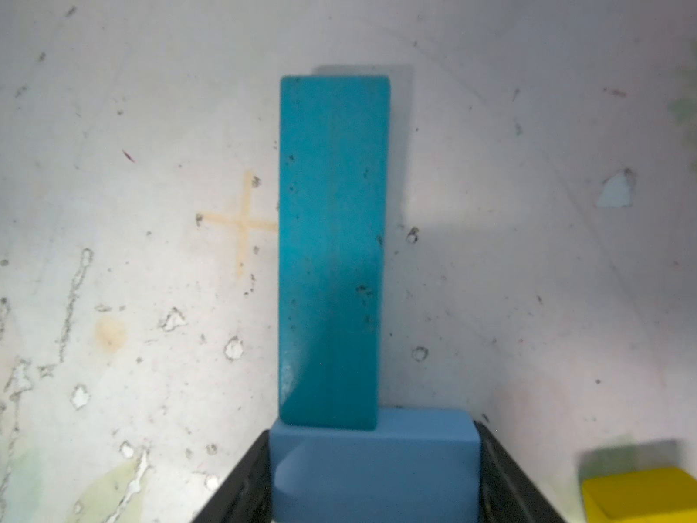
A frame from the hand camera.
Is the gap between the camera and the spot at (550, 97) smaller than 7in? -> Yes
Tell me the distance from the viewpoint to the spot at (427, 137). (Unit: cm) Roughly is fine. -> 9cm
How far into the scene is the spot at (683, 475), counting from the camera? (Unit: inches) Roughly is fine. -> 3in
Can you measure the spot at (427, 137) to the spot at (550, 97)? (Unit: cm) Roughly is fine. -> 4cm
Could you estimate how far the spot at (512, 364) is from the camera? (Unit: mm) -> 88mm
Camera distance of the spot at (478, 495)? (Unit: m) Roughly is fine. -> 0.08m
